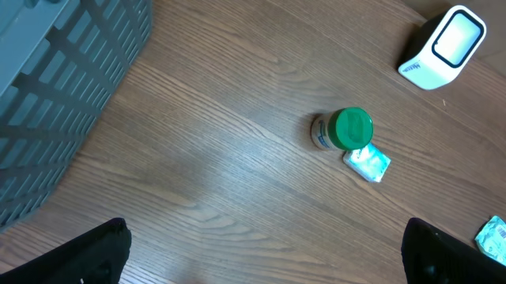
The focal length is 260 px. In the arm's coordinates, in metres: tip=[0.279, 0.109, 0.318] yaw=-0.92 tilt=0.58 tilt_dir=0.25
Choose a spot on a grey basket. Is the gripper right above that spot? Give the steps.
Grey basket: at (73, 40)
Spot straight below the gripper: (202, 177)
Offset right in the picture ≈ -0.110 m
Offset up in the picture ≈ 0.115 m
Picture right, in the arm's axes = (cos(yaw), sin(yaw)) = (cos(-0.92), sin(-0.92)) = (0.606, -0.796)
Picture up, in the arm's axes = (-sin(yaw), cos(yaw)) = (0.796, 0.606)
Move = offset right * picture right + offset up * picture up = -0.110 * (0.606, -0.796) + 0.115 * (0.796, 0.606) = (0.025, 0.157) m
Goal = tip + move = (0.279, 0.109) + (0.025, 0.157) = (0.304, 0.266) m
Distance to move = sqrt(0.025^2 + 0.157^2) = 0.159 m
Lined up (within 0.02 m)? 0.159 >= 0.02, so no
